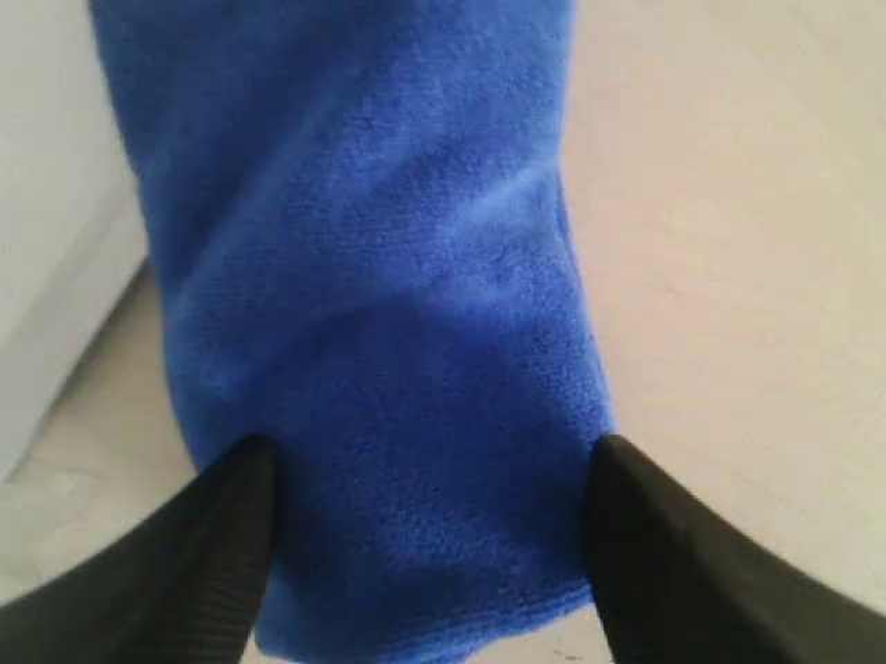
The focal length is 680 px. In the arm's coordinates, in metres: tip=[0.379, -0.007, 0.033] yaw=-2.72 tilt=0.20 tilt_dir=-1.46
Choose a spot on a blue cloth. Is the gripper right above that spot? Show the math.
Blue cloth: at (346, 166)
Going straight down, the gripper lands at: (438, 484)
Error right in the picture ~ -0.016 m
Error up in the picture ~ 0.054 m
Picture right, in the arm's axes = (cos(yaw), sin(yaw)) = (cos(-2.72), sin(-2.72)) = (-0.912, -0.409)
Picture up, in the arm's axes = (-sin(yaw), cos(yaw)) = (0.409, -0.912)
Move = error right * picture right + error up * picture up = -0.016 * (-0.912, -0.409) + 0.054 * (0.409, -0.912) = (0.037, -0.043) m
Target = tip + move = (0.379, -0.007) + (0.037, -0.043) = (0.416, -0.050) m
Length of the move = sqrt(0.037**2 + (-0.043)**2) = 0.057 m
Lined up (within 0.02 m)? 0.057 >= 0.02, so no
